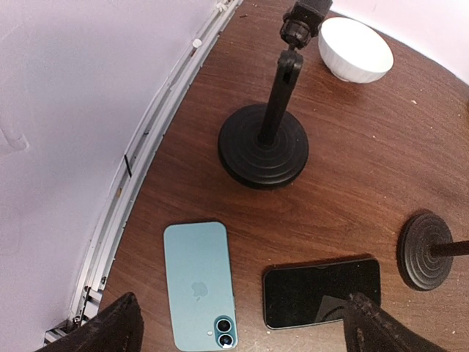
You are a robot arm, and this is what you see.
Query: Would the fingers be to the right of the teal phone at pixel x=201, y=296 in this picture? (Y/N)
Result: Y.
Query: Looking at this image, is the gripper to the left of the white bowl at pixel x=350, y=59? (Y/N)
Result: Y.
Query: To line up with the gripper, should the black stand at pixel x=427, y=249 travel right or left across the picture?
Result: Left.
